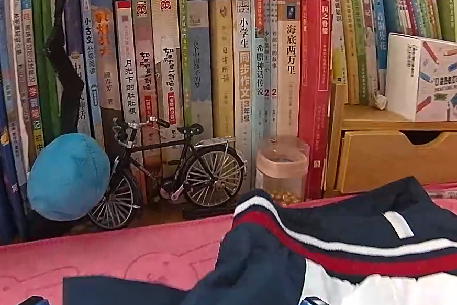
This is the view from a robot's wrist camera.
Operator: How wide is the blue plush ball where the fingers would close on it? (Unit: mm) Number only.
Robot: 75
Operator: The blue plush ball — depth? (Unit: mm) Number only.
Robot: 303
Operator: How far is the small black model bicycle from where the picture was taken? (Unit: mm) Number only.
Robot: 383
